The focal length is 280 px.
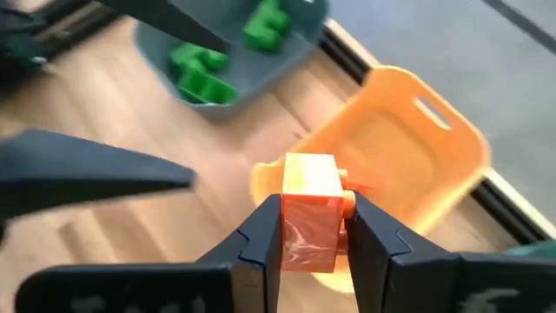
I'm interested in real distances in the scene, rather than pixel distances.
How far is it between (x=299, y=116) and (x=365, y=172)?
0.360 feet

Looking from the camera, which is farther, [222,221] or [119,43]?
[119,43]

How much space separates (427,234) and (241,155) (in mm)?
239

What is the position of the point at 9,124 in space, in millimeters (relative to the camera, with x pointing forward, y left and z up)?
(376, 371, 44)

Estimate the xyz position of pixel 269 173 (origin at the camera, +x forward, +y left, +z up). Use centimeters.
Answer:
(28.2, 1.3, -1.6)

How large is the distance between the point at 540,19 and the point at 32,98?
1827 millimetres

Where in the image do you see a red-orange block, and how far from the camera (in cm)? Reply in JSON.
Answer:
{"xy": [311, 187], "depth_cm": 9.1}

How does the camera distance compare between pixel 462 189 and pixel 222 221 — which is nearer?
pixel 462 189

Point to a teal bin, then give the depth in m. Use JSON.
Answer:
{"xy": [166, 44], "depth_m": 0.356}

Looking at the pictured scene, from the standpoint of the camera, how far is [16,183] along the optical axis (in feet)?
0.297

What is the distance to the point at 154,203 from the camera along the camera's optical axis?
0.341 meters

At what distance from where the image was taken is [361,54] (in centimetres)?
37.2

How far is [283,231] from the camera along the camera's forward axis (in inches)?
3.53

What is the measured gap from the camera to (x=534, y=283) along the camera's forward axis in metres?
0.036

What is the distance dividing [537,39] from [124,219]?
5.565 ft

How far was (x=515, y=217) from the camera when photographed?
31.2 centimetres

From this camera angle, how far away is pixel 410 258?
2.33 inches

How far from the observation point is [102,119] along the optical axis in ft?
1.226

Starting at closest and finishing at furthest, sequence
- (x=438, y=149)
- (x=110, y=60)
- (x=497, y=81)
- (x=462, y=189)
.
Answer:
(x=462, y=189) < (x=438, y=149) < (x=110, y=60) < (x=497, y=81)
